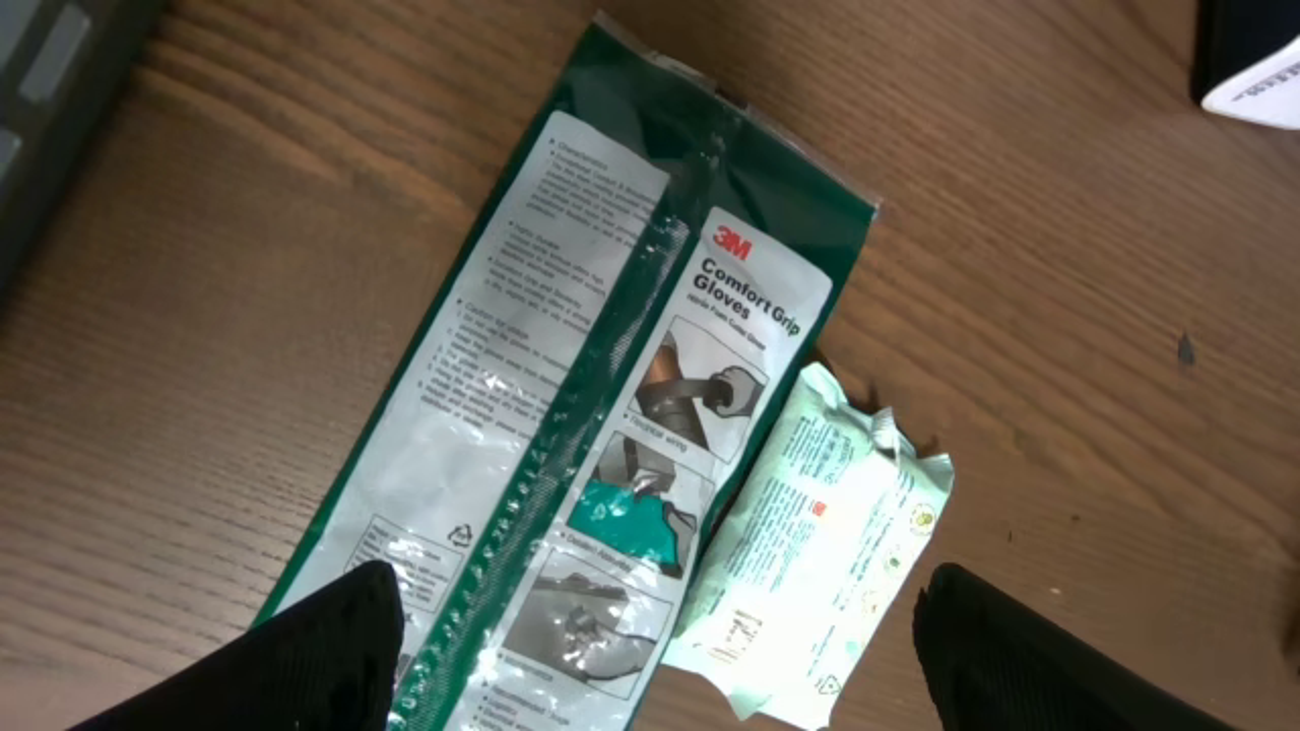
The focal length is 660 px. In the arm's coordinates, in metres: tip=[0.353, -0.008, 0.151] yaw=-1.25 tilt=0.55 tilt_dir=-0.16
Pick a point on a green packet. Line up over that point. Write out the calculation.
Green packet: at (539, 480)
Spot straight below the gripper: (539, 468)
Offset right in the image ≈ 0.000 m
Offset up in the image ≈ -0.004 m
Image right, in the arm's axes = (cos(yaw), sin(yaw)) = (cos(-1.25), sin(-1.25)) = (0.315, -0.949)
Image up, in the arm's axes = (-sin(yaw), cos(yaw)) = (0.949, 0.315)
Move = offset right × image right + offset up × image up = 0.000 × (0.315, -0.949) + (-0.004) × (0.949, 0.315) = (-0.004, -0.001) m
Target = tip + move = (0.353, -0.008) + (-0.004, -0.001) = (0.349, -0.009) m
Distance to move = √((-0.004)² + (-0.001)²) = 0.004 m
Lined up before the move (within 0.02 m)? 0.004 < 0.02, so yes
